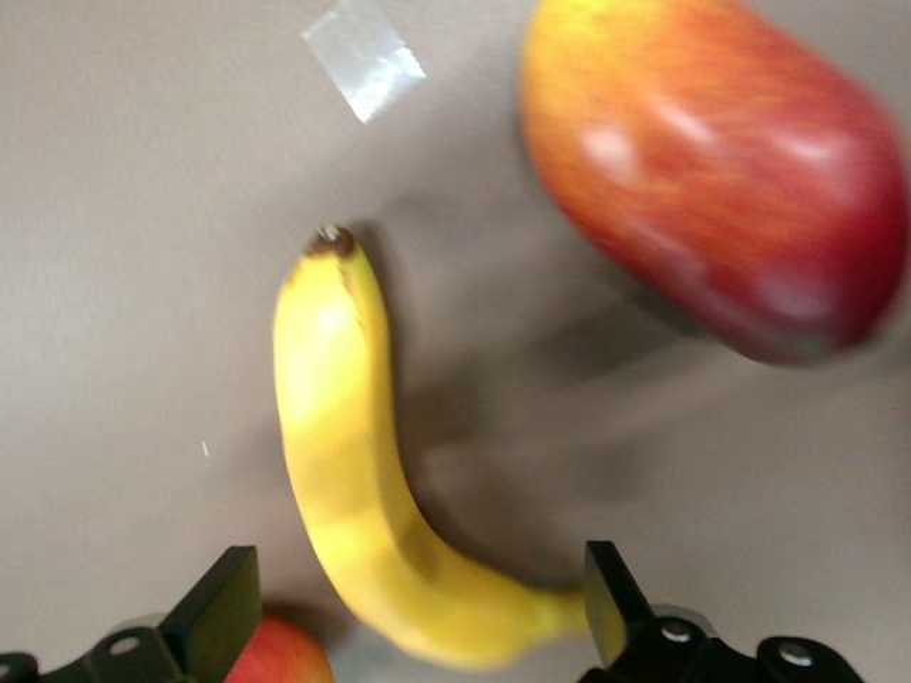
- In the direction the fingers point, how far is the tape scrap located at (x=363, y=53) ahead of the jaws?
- 0.7 cm
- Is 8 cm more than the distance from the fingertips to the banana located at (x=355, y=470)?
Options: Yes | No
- Yes
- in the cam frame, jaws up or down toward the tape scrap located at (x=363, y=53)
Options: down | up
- up
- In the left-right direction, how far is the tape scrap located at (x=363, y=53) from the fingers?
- 1.8 cm left
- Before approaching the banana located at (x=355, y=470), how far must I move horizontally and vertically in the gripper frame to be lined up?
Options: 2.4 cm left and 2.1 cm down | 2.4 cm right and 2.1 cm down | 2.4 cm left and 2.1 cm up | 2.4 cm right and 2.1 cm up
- 2.4 cm left and 2.1 cm up
